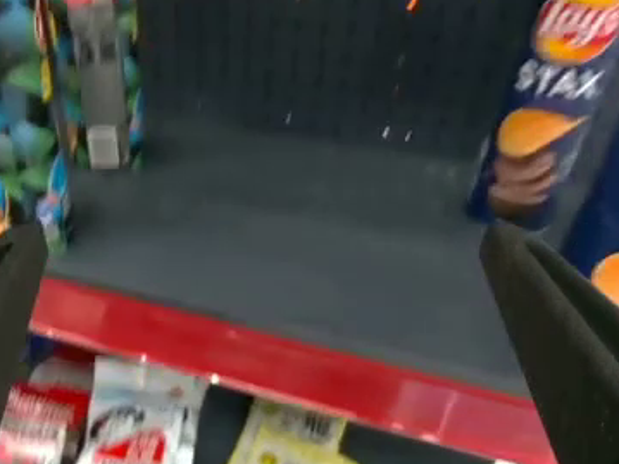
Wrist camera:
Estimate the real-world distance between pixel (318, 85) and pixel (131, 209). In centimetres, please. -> ~24.5 cm.
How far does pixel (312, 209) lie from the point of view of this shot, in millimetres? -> ~486 mm.
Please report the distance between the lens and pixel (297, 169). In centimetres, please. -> ~54.6 cm.
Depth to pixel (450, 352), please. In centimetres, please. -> ~35.4 cm.
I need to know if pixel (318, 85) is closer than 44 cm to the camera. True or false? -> False.
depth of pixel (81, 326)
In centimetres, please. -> ~36.4 cm.
